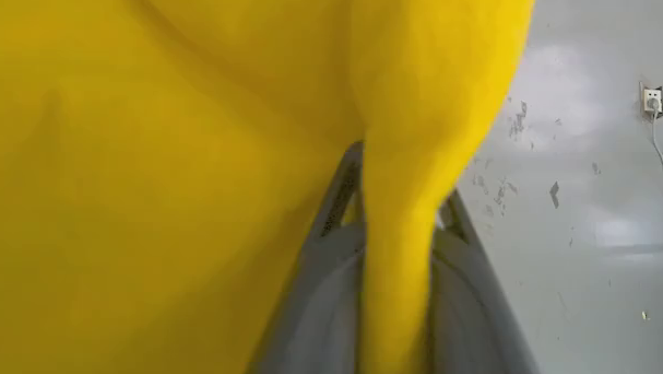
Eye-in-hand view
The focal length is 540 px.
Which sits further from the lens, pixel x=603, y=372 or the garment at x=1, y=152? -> That would be pixel x=603, y=372.
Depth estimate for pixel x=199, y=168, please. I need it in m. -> Estimated at 0.117 m.
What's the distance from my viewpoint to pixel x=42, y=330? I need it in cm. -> Roughly 11.5 cm.
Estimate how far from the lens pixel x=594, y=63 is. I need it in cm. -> The depth is 136.7 cm.
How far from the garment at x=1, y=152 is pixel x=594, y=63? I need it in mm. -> That's roughly 1507 mm.
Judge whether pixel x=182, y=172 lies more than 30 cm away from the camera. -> No.
